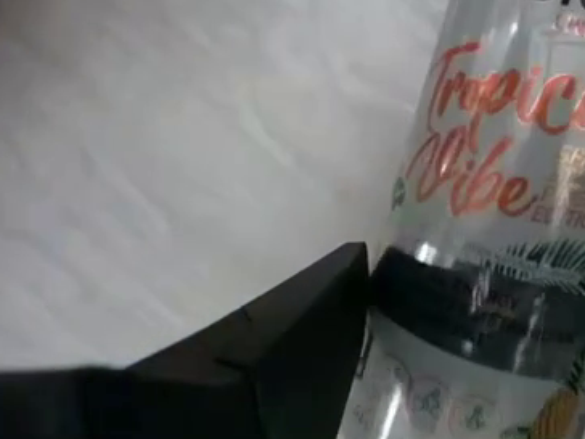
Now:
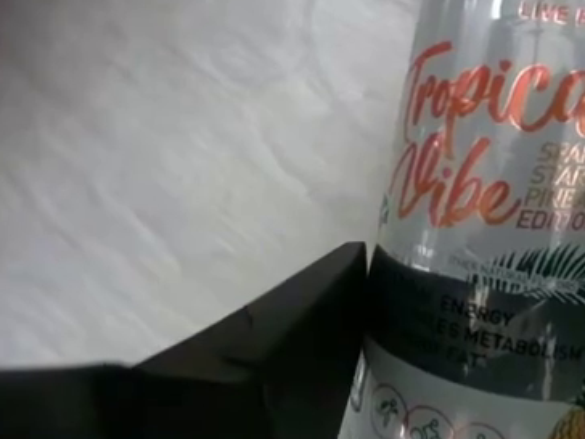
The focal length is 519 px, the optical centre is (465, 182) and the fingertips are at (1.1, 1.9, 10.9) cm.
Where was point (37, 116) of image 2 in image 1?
[34, 84]
